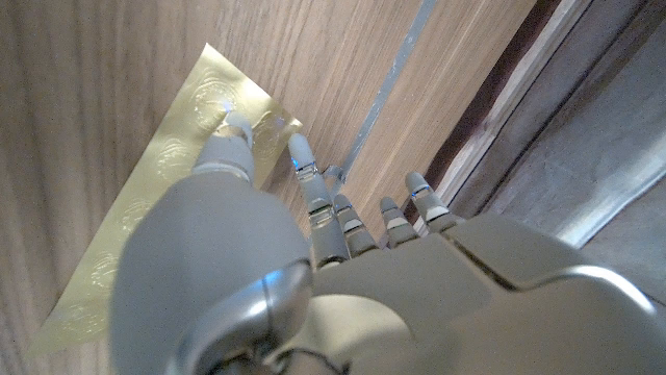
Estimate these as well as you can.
Farther one, the surface at (340, 28) or the surface at (436, 193)? -> Between the surface at (340, 28) and the surface at (436, 193), the more distant from the lens is the surface at (436, 193).
Farther one, the surface at (241, 72) or the surface at (490, 33)? -> Between the surface at (241, 72) and the surface at (490, 33), the more distant from the lens is the surface at (490, 33).
Farther one, the surface at (542, 27) or the surface at (183, 124)? -> Between the surface at (542, 27) and the surface at (183, 124), the more distant from the lens is the surface at (542, 27).
Checking: how far is the surface at (213, 28) from my camera right now? Give it in cm. -> The estimated depth of the surface at (213, 28) from the camera is 10.8 cm.
